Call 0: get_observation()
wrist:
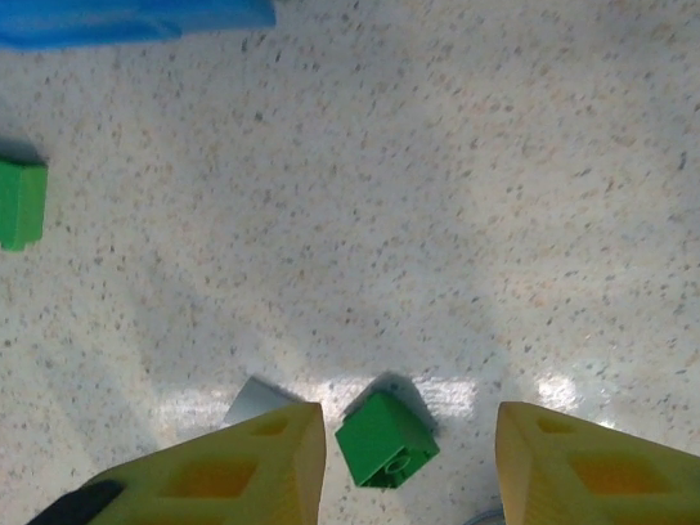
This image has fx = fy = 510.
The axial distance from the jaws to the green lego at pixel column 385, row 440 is ten centimetres.
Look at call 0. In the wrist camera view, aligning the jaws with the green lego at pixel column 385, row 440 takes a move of one centimetre to the left and eleven centimetres down.
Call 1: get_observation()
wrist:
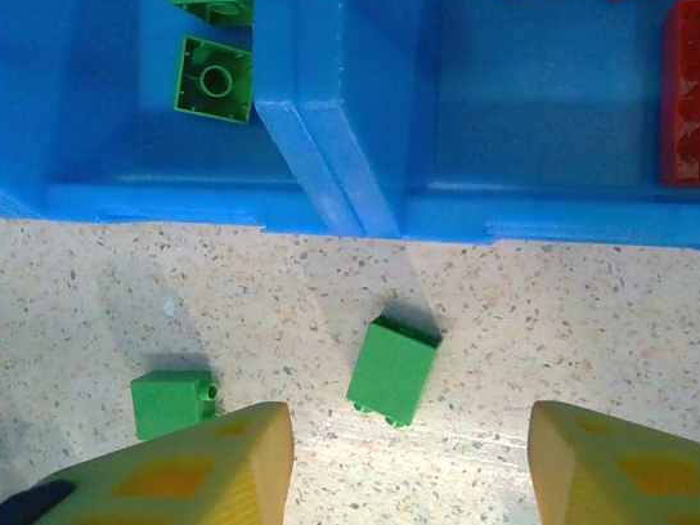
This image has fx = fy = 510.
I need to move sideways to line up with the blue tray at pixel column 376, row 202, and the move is one centimetre to the left.
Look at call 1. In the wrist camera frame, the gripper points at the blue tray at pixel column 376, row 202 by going up.
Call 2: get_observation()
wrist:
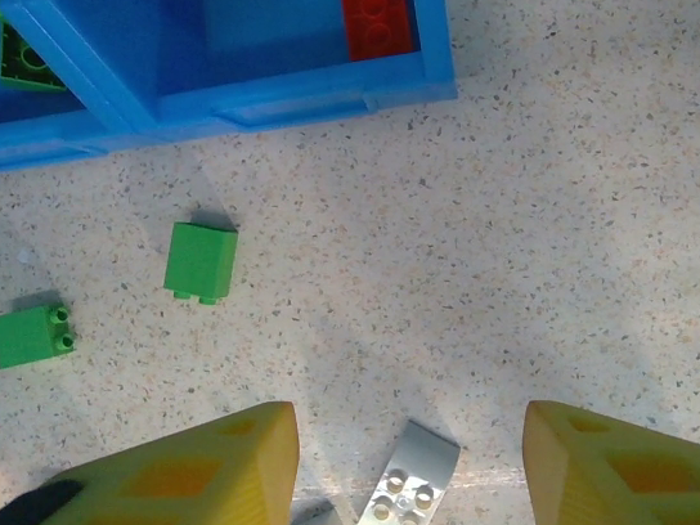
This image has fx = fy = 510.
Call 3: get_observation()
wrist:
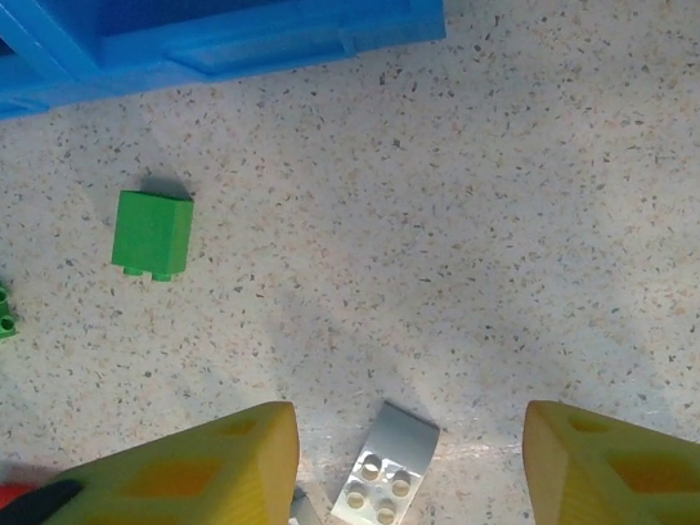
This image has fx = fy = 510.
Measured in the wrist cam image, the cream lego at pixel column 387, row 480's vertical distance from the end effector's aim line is thirteen centimetres down.
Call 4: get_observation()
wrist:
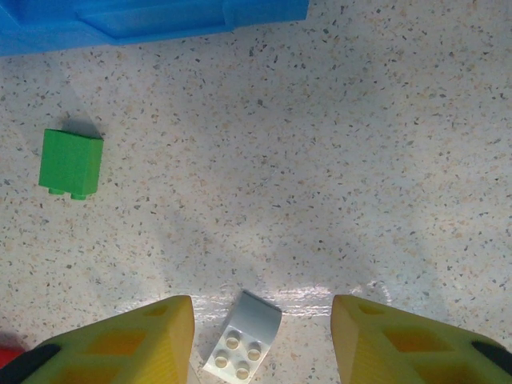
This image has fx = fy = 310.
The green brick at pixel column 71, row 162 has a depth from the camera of twenty centimetres.
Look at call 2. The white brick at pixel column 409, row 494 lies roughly nineteen centimetres from the fingertips.
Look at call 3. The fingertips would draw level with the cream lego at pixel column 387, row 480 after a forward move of nine centimetres.
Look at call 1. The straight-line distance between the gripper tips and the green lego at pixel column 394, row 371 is thirteen centimetres.
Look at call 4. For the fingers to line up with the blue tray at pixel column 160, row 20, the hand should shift five centimetres to the left.
